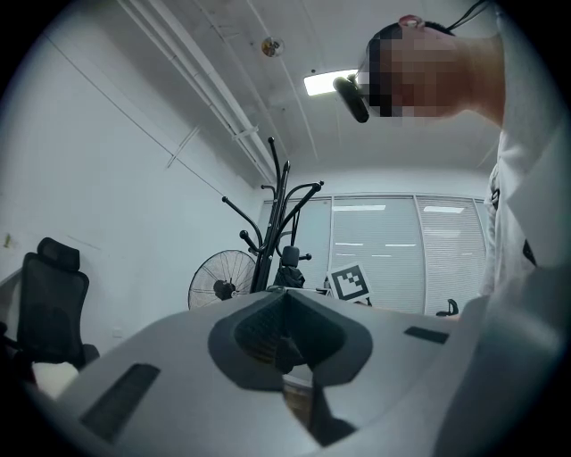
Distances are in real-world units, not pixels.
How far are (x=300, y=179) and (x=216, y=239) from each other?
150.3 cm

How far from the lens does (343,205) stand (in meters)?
1.637

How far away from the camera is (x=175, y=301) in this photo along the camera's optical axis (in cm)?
101.2

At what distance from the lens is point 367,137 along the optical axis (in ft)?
6.190

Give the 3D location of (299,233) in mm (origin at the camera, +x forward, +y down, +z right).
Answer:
(1713, 79, 173)

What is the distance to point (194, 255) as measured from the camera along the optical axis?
4.226ft

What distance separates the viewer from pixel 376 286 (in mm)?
1160

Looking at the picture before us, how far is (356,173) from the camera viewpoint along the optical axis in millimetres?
1731

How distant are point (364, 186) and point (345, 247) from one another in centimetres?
87.3

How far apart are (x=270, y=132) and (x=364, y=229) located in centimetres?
212.4

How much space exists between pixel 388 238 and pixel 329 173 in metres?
1.223

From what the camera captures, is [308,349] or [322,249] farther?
[322,249]

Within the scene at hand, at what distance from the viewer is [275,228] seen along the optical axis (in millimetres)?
416

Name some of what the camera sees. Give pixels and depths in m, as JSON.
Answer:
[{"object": "distant coat stand", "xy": [277, 223], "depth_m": 0.423}]

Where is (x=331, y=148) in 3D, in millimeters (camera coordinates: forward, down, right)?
(2091, -1377, 797)

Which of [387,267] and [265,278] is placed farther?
[387,267]

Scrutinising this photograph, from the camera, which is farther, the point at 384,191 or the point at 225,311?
the point at 384,191

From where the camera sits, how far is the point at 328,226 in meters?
1.605
